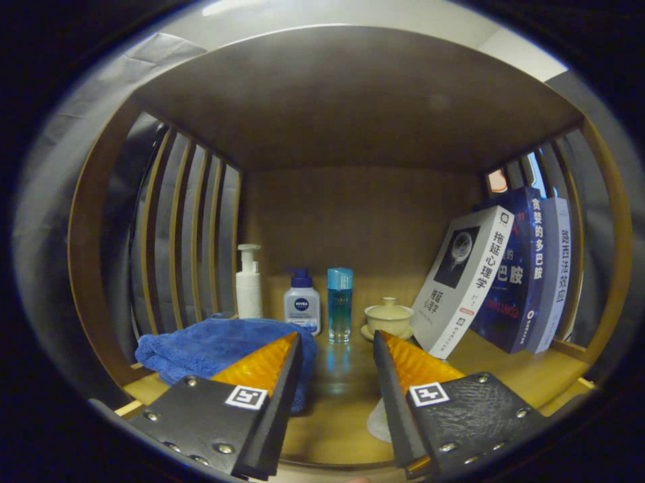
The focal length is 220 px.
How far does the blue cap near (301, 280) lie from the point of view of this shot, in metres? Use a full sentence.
From where the picture was taken, the blue cap near (301, 280) is about 0.357 metres away.
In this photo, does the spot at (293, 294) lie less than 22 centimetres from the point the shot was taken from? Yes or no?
No
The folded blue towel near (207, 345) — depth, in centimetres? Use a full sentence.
The folded blue towel near (207, 345) has a depth from the camera of 19.0 centimetres.
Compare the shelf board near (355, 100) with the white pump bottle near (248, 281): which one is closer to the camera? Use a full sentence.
Checking the shelf board near (355, 100) against the white pump bottle near (248, 281), the one with less depth is the shelf board.
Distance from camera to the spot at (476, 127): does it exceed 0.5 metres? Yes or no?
No
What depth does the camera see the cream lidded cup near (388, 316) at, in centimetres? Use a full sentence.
The cream lidded cup near (388, 316) appears at a camera distance of 29.7 centimetres.
